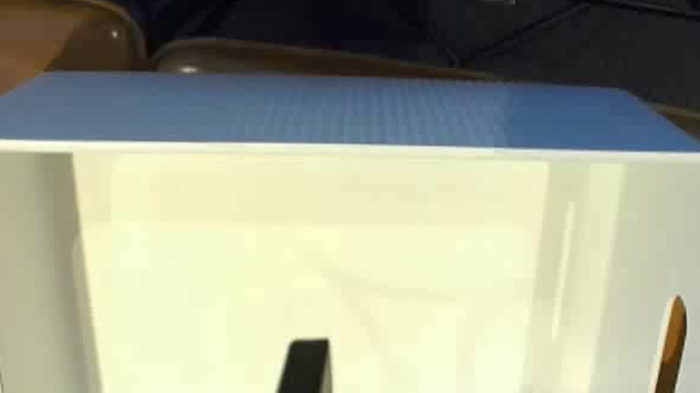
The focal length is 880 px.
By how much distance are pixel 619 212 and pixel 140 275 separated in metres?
0.308

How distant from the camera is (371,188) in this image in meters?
0.544

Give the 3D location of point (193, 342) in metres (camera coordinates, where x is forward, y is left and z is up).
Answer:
(0.594, 0.105, -0.099)

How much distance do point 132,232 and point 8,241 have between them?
97 millimetres

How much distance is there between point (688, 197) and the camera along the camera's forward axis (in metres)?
0.438

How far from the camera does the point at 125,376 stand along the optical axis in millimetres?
611

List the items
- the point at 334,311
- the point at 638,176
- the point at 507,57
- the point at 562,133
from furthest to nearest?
the point at 507,57 > the point at 334,311 > the point at 638,176 > the point at 562,133

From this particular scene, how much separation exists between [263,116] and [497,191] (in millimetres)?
180

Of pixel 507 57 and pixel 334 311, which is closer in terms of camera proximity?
pixel 334 311

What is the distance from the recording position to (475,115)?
0.430 meters

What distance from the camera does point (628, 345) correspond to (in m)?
0.531

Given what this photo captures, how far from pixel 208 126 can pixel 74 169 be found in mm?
194

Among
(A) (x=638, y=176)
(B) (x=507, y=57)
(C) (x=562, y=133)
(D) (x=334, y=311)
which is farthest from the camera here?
(B) (x=507, y=57)

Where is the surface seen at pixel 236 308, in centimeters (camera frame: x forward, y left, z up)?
(58.0, 7.4, -7.5)

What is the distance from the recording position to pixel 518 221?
0.542 metres

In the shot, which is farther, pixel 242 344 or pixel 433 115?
pixel 242 344

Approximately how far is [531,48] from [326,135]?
3.092 ft

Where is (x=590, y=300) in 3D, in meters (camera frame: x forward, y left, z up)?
(0.555, -0.156, -0.067)

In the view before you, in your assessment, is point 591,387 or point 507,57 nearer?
point 591,387

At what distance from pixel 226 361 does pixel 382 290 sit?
0.393 ft

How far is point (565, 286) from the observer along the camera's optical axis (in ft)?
1.814

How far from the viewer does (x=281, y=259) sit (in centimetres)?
56.6

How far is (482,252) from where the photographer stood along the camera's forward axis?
0.551 m
